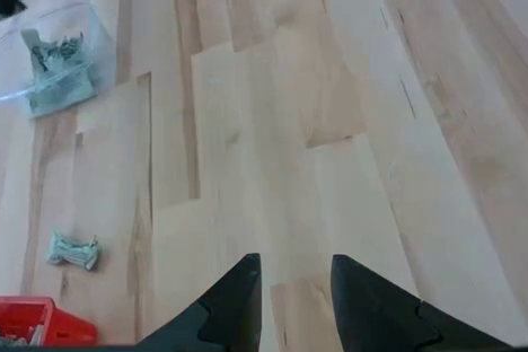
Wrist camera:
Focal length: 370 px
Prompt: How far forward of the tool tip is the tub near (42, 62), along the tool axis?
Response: 0.312 metres

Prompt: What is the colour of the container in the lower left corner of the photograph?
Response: The container in the lower left corner is red.

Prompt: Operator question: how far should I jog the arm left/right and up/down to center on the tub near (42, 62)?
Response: 0.244 metres to the left and 0.068 metres up

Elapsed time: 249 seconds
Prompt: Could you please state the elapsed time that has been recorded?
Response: 249 seconds

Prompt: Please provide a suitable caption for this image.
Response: Robotic gripper above a wooden tabletop

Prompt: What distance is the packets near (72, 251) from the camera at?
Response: 0.290 metres

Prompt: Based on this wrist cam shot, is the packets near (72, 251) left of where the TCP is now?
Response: yes

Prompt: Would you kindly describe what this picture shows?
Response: The picture shows a dark two-fingered gripper over a light wooden surface, with a small wrapped item lying between a transparent container and a red one on the left.

